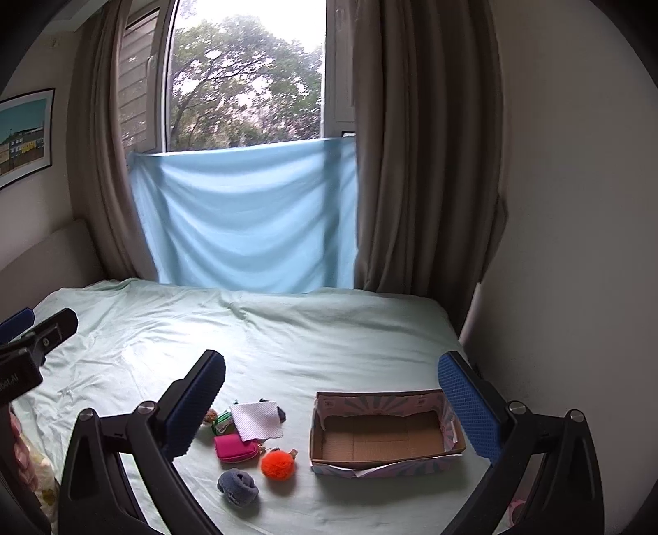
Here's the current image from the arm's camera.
Looking through the camera, the point at <443, 183> is about 0.882 m away.
The point at <544, 294> has a depth from the camera of 0.587 m.
In camera coordinates, the point at <279, 230> has a depth of 1.180 m.
The point at <534, 201> is at a depth of 0.620 m.
The estimated depth of the point at <471, 136> from the camera is 0.741 m.
